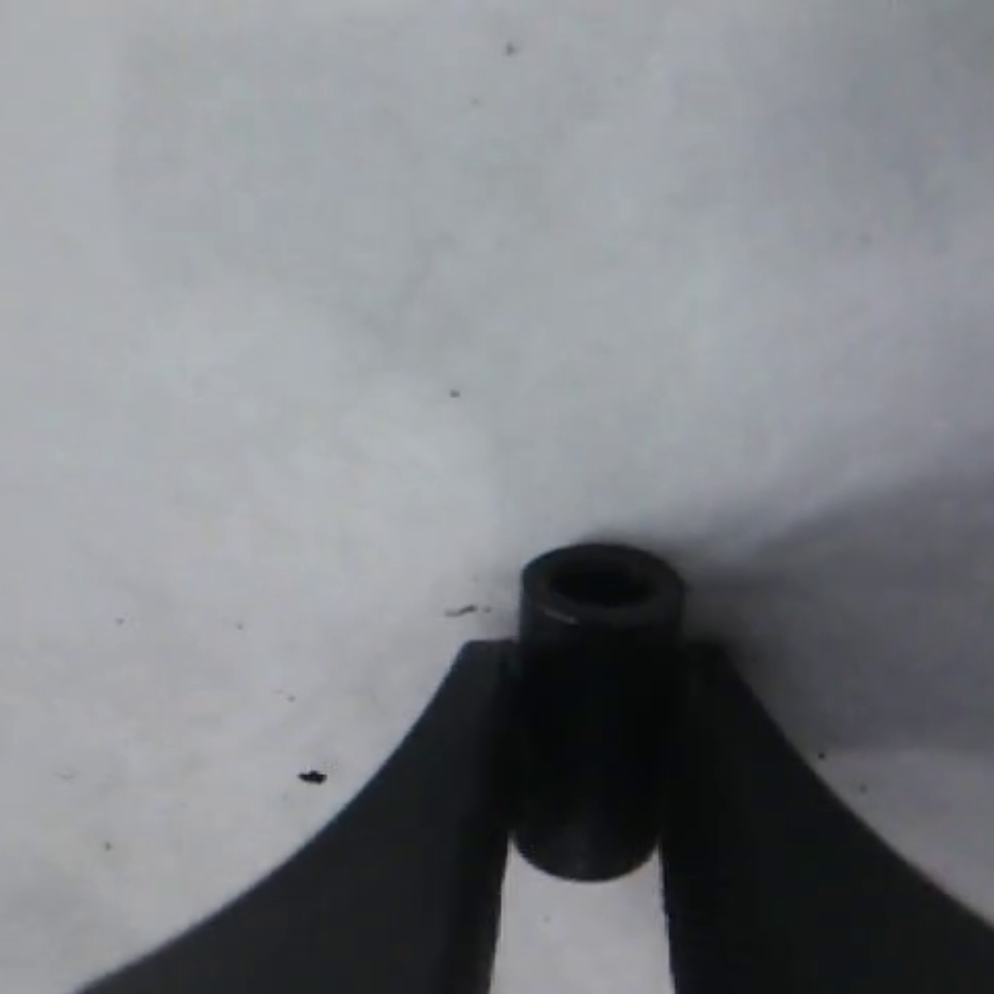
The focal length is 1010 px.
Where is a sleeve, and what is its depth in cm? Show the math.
Pixel: (597, 734)
Edges: (588, 881), (604, 544)
Span in the image = √((604 - 588)² + (881 - 544)²) = 337 px
Physical span ≈ 3.6 cm
Depth = focal length · physical span / span in the image = 1010 · 3.6 / 337 = 10.8 cm
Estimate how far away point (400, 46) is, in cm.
10.2
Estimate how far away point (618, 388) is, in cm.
10.7
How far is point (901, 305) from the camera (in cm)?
9.6
